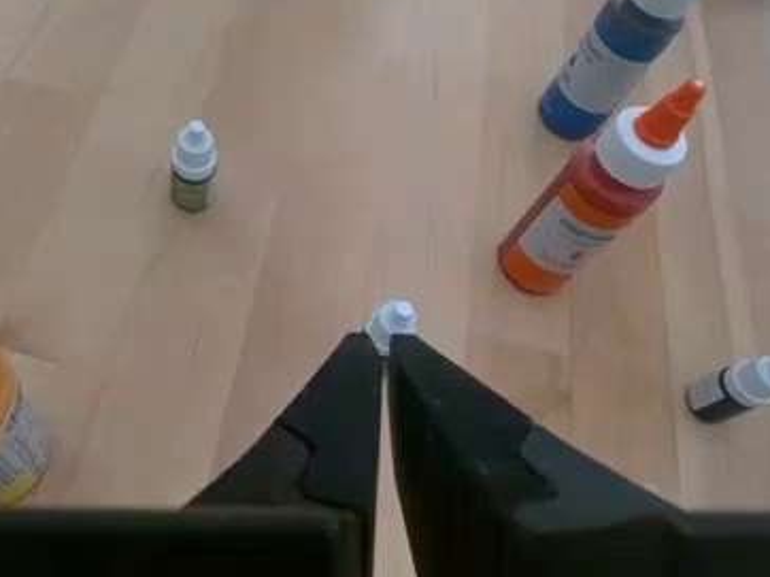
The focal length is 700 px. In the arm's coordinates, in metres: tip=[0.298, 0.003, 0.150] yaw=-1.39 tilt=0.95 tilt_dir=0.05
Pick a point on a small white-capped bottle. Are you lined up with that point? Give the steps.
Small white-capped bottle: pixel (192, 154)
Going straight down, the gripper lands at: (249, 560)
Error right in the image ≈ -0.035 m
Error up in the image ≈ 0.143 m
Image right, in the arm's axes = (cos(yaw), sin(yaw)) = (cos(-1.39), sin(-1.39)) = (0.180, -0.984)
Image up, in the arm's axes = (-sin(yaw), cos(yaw)) = (0.984, 0.180)
Move = error right · image right + error up · image up = -0.035 · (0.180, -0.984) + 0.143 · (0.984, 0.180) = (0.134, 0.060) m
Target = tip + move = (0.298, 0.003) + (0.134, 0.060) = (0.432, 0.063) m
Distance to move = √(0.134² + 0.060²) = 0.147 m
Lined up (within 0.02 m)? 0.147 ≥ 0.02, so no
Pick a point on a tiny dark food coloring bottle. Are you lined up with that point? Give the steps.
Tiny dark food coloring bottle: pixel (737, 390)
Going straight down, the gripper lands at: (249, 560)
Error right in the image ≈ 0.191 m
Error up in the image ≈ 0.064 m
Image right, in the arm's axes = (cos(yaw), sin(yaw)) = (cos(-1.39), sin(-1.39)) = (0.180, -0.984)
Image up, in the arm's axes = (-sin(yaw), cos(yaw)) = (0.984, 0.180)
Move = error right · image right + error up · image up = 0.191 · (0.180, -0.984) + 0.064 · (0.984, 0.180) = (0.097, -0.176) m
Target = tip + move = (0.298, 0.003) + (0.097, -0.176) = (0.395, -0.173) m
Distance to move = √(0.097² + (-0.176)²) = 0.201 m
Lined up (within 0.02 m)? 0.201 ≥ 0.02, so no
